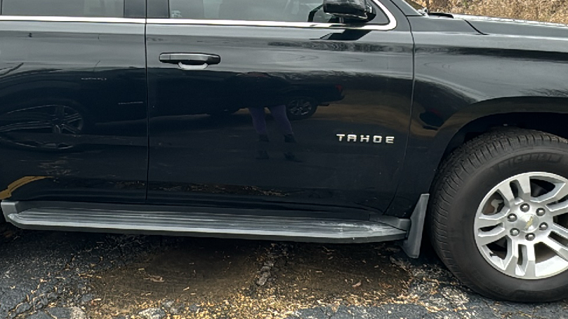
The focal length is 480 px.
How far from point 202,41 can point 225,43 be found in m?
0.11

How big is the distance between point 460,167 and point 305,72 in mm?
923

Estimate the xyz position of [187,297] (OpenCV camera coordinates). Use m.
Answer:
(-0.51, 0.71, 2.51)

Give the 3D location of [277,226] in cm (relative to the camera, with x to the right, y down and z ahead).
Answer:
(-5, 33, 253)

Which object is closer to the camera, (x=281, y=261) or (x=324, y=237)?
(x=324, y=237)

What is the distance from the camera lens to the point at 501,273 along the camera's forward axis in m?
2.70

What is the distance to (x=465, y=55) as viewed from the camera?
245 centimetres

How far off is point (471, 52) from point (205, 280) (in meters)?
1.79

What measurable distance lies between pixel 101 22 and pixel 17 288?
1503mm

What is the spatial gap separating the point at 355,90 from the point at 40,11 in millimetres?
1678

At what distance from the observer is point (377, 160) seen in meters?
2.52

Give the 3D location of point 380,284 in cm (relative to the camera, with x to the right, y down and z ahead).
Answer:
(49, 66, 281)

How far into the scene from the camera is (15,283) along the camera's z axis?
8.21ft

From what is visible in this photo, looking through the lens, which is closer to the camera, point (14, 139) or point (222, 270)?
point (14, 139)

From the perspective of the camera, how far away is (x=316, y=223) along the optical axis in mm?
2599

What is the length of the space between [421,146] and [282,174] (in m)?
0.69

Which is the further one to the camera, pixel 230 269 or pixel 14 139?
pixel 230 269

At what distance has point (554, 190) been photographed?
8.73 feet

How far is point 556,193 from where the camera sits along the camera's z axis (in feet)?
8.67

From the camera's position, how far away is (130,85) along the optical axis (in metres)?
2.29

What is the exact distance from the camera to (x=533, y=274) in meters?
2.70
